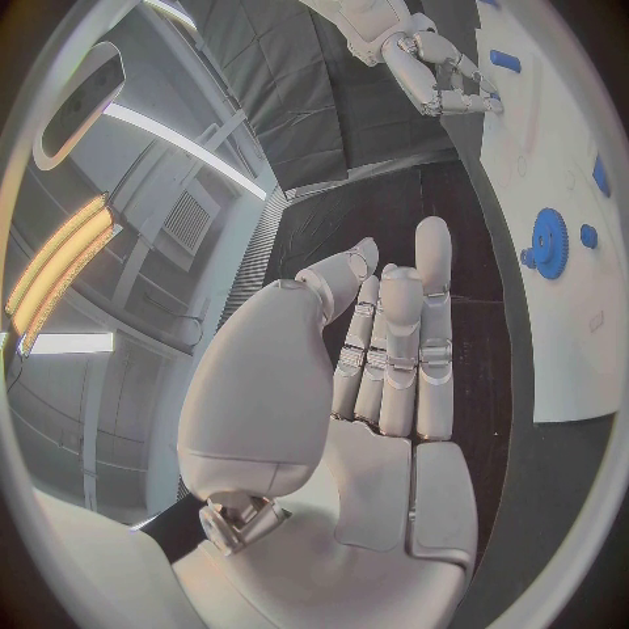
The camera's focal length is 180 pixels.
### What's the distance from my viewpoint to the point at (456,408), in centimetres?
I'd say 52.0 cm.

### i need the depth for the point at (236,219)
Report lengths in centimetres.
Depth: 176.7 cm.

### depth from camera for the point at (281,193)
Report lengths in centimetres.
Looks like 153.2 cm.

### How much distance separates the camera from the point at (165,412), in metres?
About 1.178 m.

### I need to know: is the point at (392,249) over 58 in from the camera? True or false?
false

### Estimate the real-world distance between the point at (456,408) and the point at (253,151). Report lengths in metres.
Close to 3.145 m.

